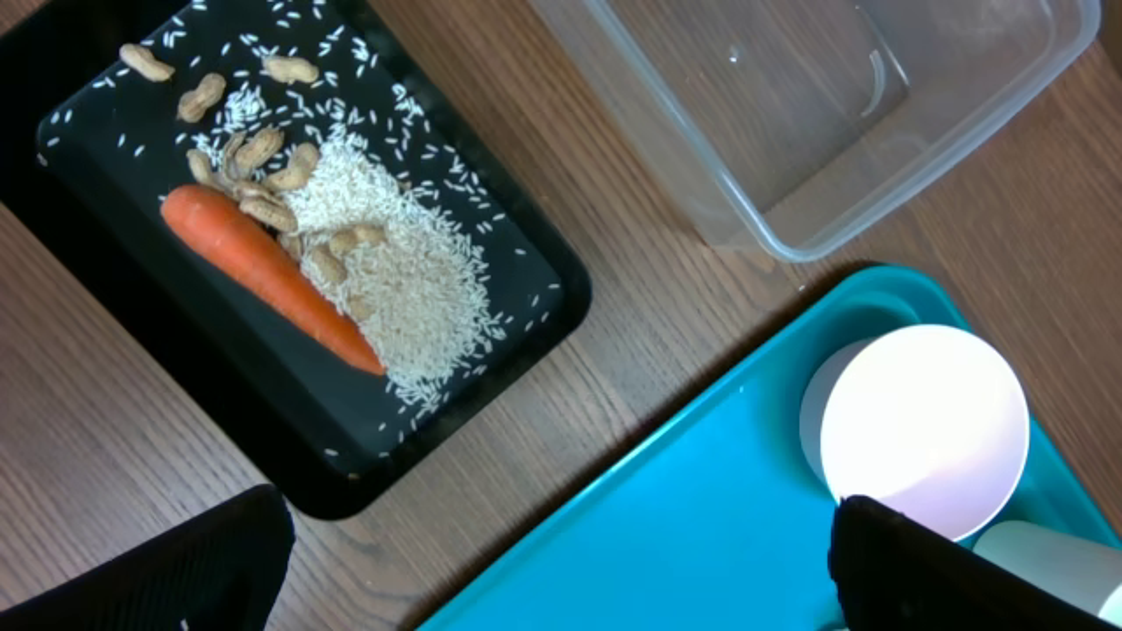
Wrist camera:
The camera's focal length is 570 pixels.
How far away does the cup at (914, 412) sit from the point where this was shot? 33 cm
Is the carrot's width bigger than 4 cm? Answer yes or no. no
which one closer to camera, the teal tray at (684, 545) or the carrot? the carrot
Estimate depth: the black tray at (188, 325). 30 cm
